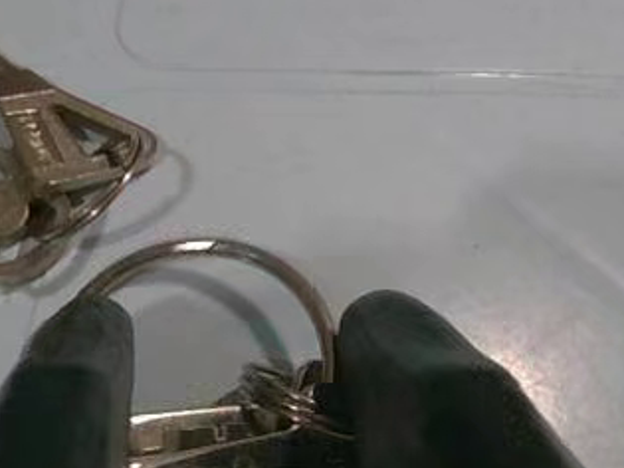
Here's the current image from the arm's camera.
measured depth of the surface at (x=613, y=234) ... 13.8 centimeters
distance from camera to the surface at (x=407, y=62) ... 15.3 centimeters
the surface at (x=411, y=145) observed depth ... 14.2 centimeters
est. distance the surface at (x=553, y=320) to the surface at (x=549, y=361) ... 0.7 centimeters
lens-to-surface at (x=411, y=338) distance ... 9.7 centimeters
dist the surface at (x=613, y=234) to the surface at (x=407, y=62) ... 4.7 centimeters
the surface at (x=359, y=94) behind the surface at (x=553, y=320) (depth) ... 2.1 centimeters
direct distance the surface at (x=359, y=94)–the surface at (x=411, y=145) ... 1.4 centimeters
